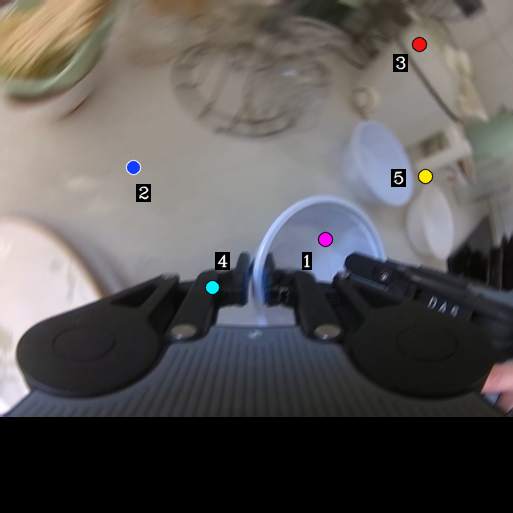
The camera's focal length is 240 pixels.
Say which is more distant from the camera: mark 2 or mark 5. Mark 5
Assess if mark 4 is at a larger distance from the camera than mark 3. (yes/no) No
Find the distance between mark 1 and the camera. 0.197m
